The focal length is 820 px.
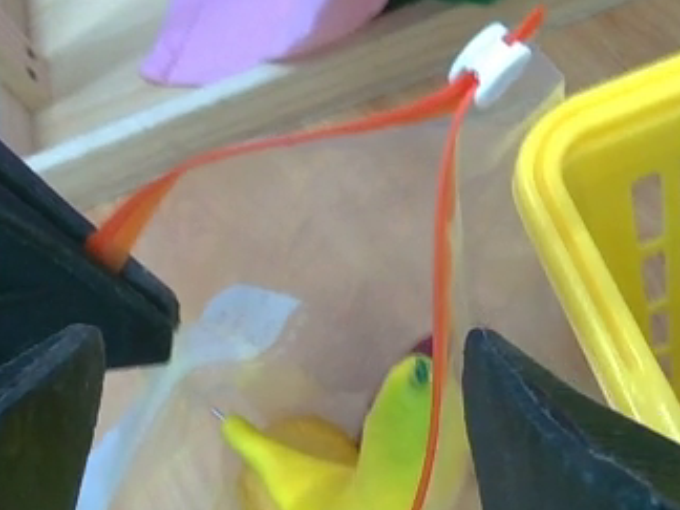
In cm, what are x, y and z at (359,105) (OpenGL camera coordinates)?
(1.3, 9.8, -53.8)

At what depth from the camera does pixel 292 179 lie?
1.728 ft

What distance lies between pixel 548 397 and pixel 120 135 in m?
0.447

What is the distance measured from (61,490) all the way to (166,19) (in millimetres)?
529

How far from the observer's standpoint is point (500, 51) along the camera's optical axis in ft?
0.540

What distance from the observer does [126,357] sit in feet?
0.669

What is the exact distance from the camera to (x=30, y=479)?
11.0cm

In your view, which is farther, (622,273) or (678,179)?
(622,273)

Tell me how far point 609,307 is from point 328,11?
0.297 metres

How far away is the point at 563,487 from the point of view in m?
0.091

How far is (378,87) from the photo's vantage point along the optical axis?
53.0 cm

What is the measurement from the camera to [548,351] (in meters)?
0.441

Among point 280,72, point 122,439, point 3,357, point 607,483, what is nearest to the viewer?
point 607,483

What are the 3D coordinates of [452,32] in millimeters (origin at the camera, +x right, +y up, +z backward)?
(69, 137, -504)

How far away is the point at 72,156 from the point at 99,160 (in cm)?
1.7

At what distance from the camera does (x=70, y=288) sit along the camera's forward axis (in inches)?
7.41

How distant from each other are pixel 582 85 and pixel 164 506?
35.1cm

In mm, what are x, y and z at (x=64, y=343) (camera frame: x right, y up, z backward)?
(-46, -15, -133)

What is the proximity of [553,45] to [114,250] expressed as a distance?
39.8cm

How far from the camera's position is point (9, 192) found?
17.9cm

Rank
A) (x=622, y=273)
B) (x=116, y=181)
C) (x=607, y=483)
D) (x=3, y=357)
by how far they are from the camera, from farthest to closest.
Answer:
1. (x=116, y=181)
2. (x=622, y=273)
3. (x=3, y=357)
4. (x=607, y=483)

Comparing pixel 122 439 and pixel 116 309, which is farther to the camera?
pixel 122 439

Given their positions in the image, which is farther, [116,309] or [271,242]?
[271,242]
